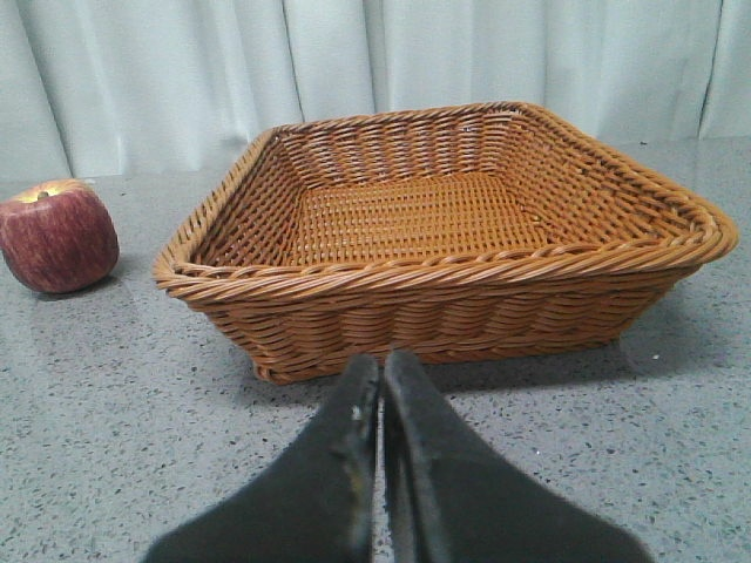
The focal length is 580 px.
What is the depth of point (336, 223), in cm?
43.6
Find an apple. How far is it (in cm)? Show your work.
Position in the image: (58, 235)
Edge pixels: (33, 186), (82, 289)
Span in pixels = sqrt((82 - 33)**2 + (289 - 186)**2) = 114 px
Real span ~ 7.4 cm
Distance = focal length * real span / span in pixels = 580 * 7.4 / 114 = 37.6 cm
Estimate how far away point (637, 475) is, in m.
0.206
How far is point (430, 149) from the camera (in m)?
0.520
